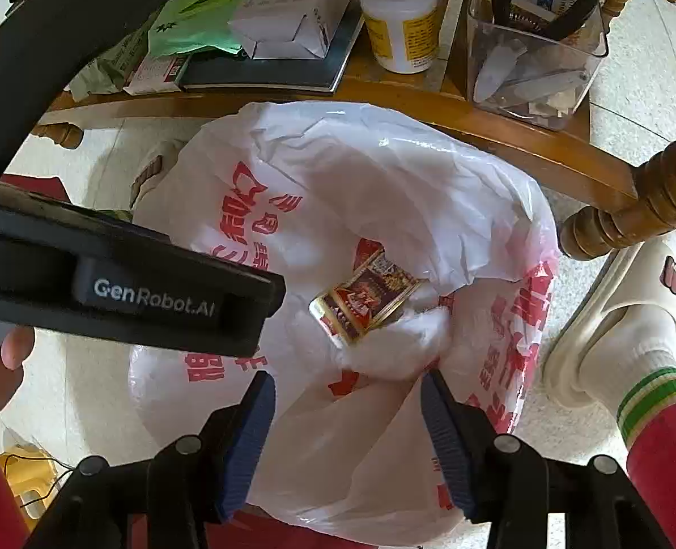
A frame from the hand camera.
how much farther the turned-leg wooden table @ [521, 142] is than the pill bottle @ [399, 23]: 3.2 centimeters
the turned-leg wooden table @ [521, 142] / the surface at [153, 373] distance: 29.3 centimeters
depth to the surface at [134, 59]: 26.6 centimeters
